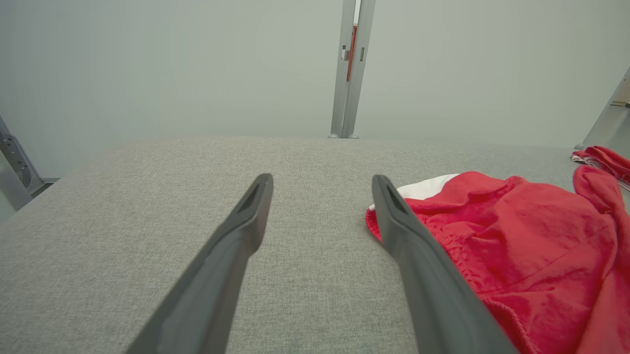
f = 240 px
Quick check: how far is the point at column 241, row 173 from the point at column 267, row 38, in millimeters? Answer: Straight line: 456 millimeters.
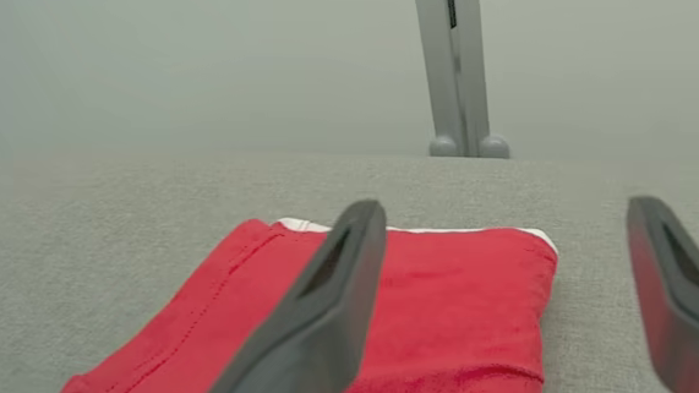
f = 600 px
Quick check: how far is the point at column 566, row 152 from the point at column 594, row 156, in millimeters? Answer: Straight line: 36 millimeters.
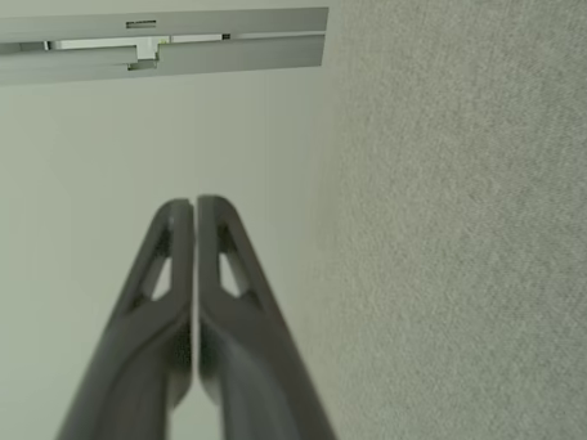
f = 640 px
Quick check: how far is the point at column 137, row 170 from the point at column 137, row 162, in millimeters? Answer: Straight line: 12 millimeters.
